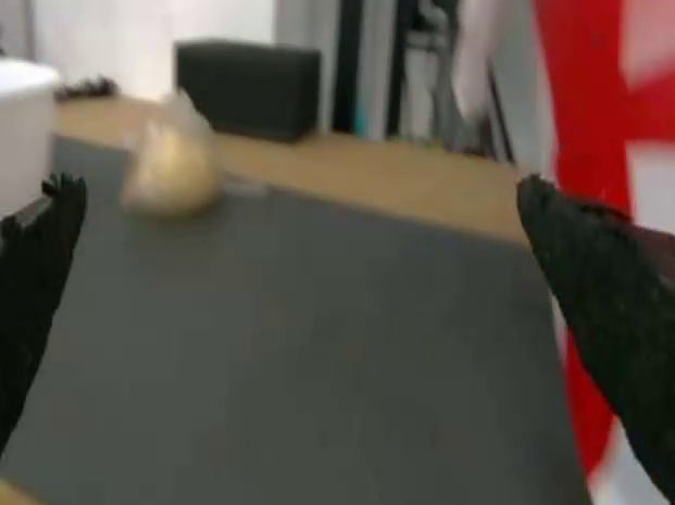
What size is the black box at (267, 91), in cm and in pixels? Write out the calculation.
True size ≈ 21.4 cm
Endpoints: (178, 82), (318, 97)
Size in pixels = √((318 − 178)² + (97 − 82)²) = 141 px
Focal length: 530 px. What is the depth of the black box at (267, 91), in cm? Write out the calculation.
Depth = focal length × true size / size in pixels = 530 × 21.4 / 141 = 80.4 cm
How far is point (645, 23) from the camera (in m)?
0.171
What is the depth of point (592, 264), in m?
0.101
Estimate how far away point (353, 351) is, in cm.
36.7
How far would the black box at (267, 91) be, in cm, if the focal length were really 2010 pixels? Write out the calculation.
Depth = focal length × true size / size in pixels = 2010 × 21.4 / 141 = 305.1 cm
